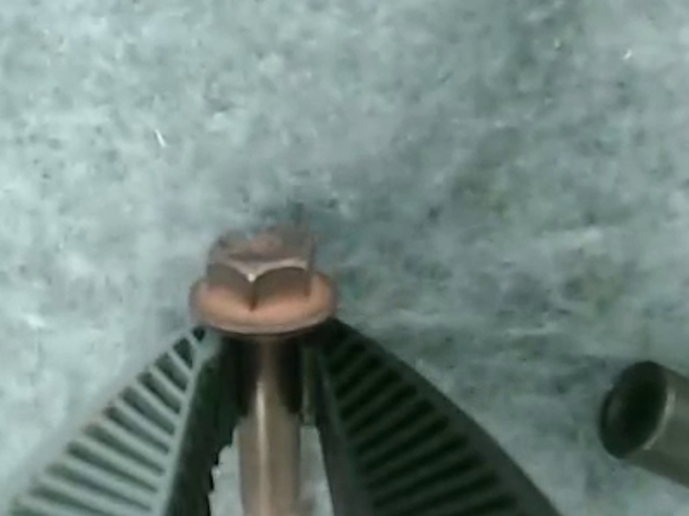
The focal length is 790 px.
farther from camera (point <106, 321> vs point <405, 367>): point <106, 321>
viewer distance to the copper bolt at <272, 295>: 114 mm
distance between point <423, 21> and the copper bolt at <272, 295>: 53 mm
camera range to point <328, 44>: 129 mm
range to point <75, 130>: 127 mm
distance from camera to point <179, 160>: 130 mm
